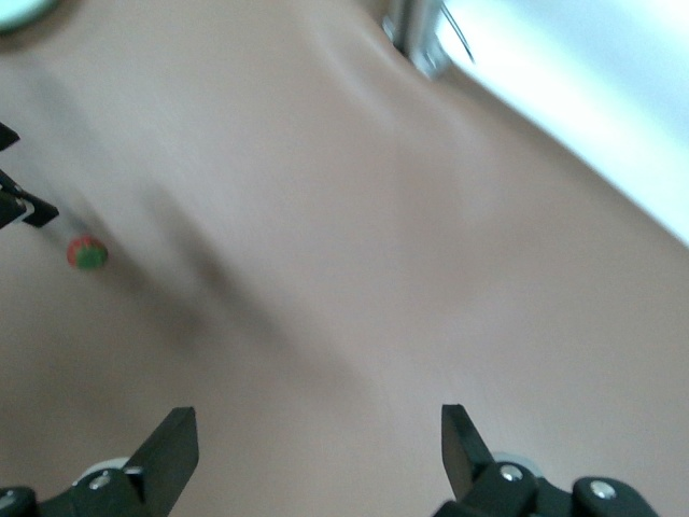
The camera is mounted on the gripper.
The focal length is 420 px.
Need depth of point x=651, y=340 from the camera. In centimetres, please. 38.7 centimetres
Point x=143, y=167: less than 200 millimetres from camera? No
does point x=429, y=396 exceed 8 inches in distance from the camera Yes
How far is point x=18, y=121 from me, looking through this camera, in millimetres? 440 millimetres
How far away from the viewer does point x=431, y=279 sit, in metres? 0.402 metres
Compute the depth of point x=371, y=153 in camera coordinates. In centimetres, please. 43.0 centimetres
